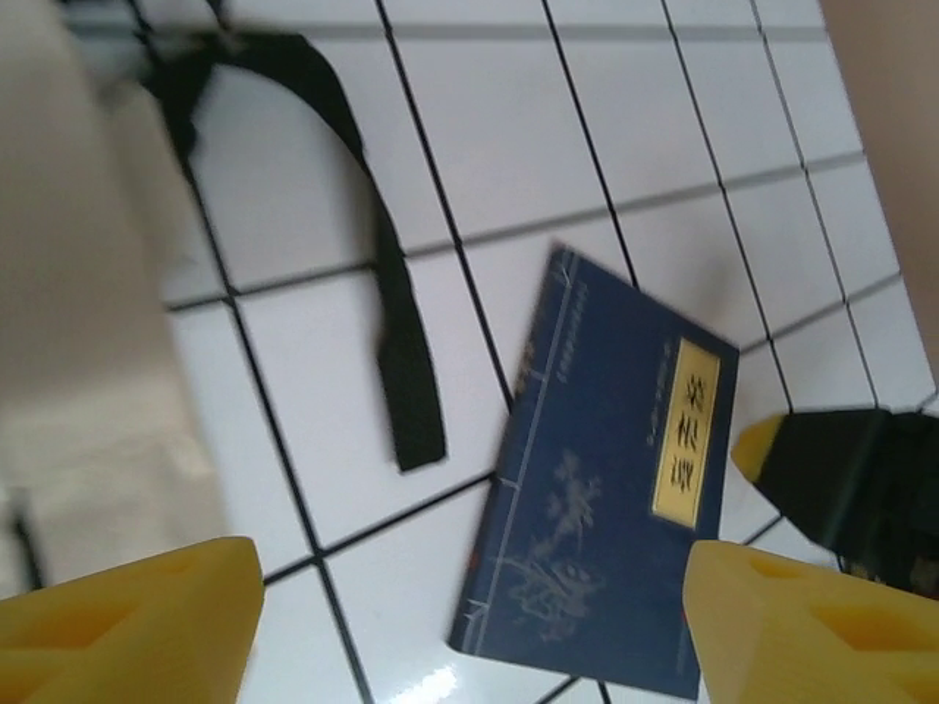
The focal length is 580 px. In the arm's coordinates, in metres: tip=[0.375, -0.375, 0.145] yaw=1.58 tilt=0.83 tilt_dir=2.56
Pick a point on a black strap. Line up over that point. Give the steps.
Black strap: at (285, 59)
Spot straight below the gripper: (280, 514)
Error right in the picture ≈ -0.009 m
Error up in the picture ≈ 0.176 m
Picture right, in the arm's axes = (cos(yaw), sin(yaw)) = (cos(1.58), sin(1.58)) = (-0.009, 1.000)
Picture up, in the arm's axes = (-sin(yaw), cos(yaw)) = (-1.000, -0.009)
Move = error right * picture right + error up * picture up = -0.009 * (-0.009, 1.000) + 0.176 * (-1.000, -0.009) = (-0.176, -0.011) m
New position = tip + move = (0.375, -0.375) + (-0.176, -0.011) = (0.199, -0.386) m
Distance to move = sqrt((-0.176)^2 + (-0.011)^2) = 0.176 m
Lined up to begin with (within 0.02 m)? 0.176 >= 0.02, so no
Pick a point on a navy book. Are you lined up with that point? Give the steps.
Navy book: at (608, 490)
Spot straight below the gripper: (280, 514)
Error right in the picture ≈ 0.146 m
Error up in the picture ≈ 0.007 m
Picture right, in the arm's axes = (cos(yaw), sin(yaw)) = (cos(1.58), sin(1.58)) = (-0.009, 1.000)
Picture up, in the arm's axes = (-sin(yaw), cos(yaw)) = (-1.000, -0.009)
Move = error right * picture right + error up * picture up = 0.146 * (-0.009, 1.000) + 0.007 * (-1.000, -0.009) = (-0.008, 0.146) m
New position = tip + move = (0.375, -0.375) + (-0.008, 0.146) = (0.367, -0.229) m
Distance to move = sqrt((-0.008)^2 + 0.146^2) = 0.146 m
Lined up (within 0.02 m)? 0.146 >= 0.02, so no
